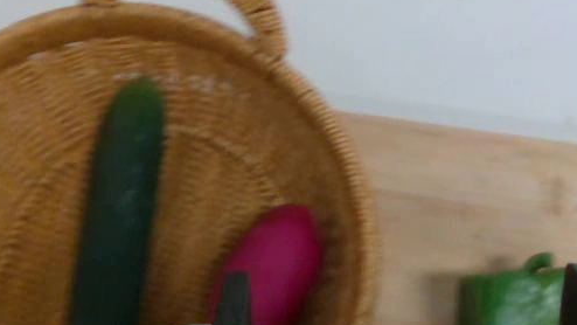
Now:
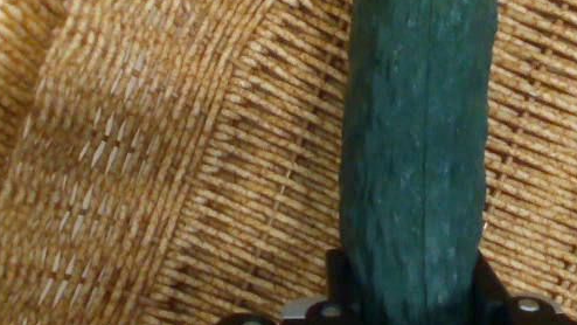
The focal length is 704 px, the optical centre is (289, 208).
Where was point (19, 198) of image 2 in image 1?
out of view
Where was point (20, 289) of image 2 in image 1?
out of view
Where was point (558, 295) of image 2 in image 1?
out of view
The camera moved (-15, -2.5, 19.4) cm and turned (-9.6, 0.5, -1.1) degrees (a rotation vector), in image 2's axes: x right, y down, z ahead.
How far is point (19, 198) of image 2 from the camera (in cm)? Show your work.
Match in image 1: out of view, so can't triangulate
Estimated depth ~ 18.5 cm
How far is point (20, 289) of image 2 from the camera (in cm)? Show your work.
Match in image 1: out of view, so can't triangulate
Estimated depth ~ 19.5 cm
